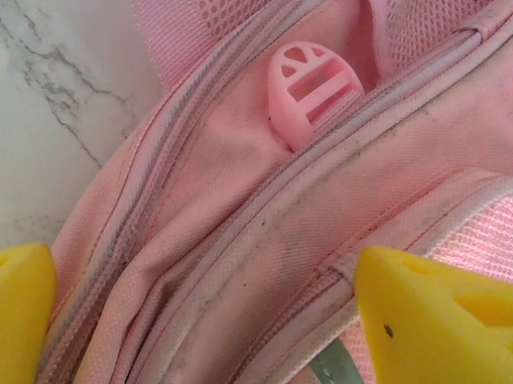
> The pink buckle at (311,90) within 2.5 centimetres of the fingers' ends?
no
